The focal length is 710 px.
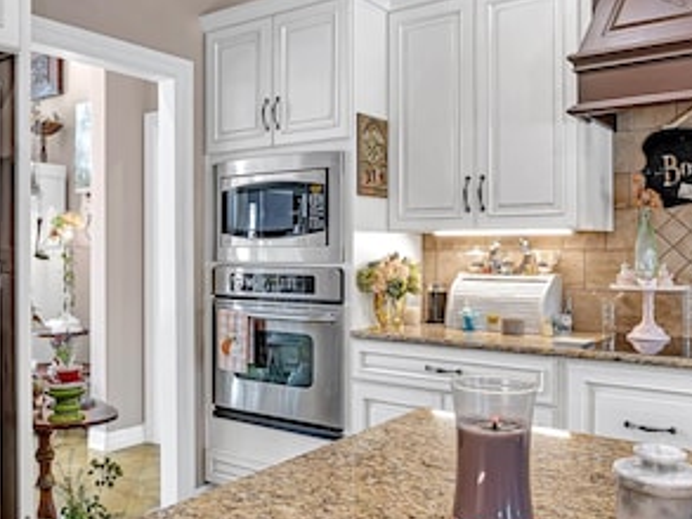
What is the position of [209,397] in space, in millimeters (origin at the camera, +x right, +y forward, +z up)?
(-688, 3460, -692)

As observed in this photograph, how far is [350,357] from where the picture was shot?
3.09 meters

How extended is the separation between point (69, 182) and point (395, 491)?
5.38 m

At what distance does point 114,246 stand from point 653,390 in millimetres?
3491

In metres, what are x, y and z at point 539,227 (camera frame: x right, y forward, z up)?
(0.78, 2.97, 0.12)

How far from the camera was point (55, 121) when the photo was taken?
582 cm

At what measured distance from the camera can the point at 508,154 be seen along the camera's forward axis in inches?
119

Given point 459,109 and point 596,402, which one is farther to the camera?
point 459,109

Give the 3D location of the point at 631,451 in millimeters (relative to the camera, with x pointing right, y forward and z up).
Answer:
(554, 1415, -379)

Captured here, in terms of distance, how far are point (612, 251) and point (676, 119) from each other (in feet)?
1.89

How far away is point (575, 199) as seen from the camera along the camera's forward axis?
2.88 meters

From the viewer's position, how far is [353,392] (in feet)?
10.1

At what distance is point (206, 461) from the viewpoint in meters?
3.46

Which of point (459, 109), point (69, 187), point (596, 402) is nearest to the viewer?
point (596, 402)

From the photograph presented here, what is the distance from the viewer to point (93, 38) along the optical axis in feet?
9.50

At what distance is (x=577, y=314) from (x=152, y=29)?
2.29 metres

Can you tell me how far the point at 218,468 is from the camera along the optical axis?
3440 mm

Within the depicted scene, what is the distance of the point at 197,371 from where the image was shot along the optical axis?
3.44m

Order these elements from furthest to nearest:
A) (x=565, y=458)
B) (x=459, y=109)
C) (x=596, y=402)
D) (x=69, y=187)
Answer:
(x=69, y=187), (x=459, y=109), (x=596, y=402), (x=565, y=458)

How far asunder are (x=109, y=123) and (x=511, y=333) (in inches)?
123

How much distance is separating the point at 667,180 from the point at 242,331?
1938mm

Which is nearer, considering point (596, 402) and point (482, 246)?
point (596, 402)

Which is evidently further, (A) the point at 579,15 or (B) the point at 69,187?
(B) the point at 69,187
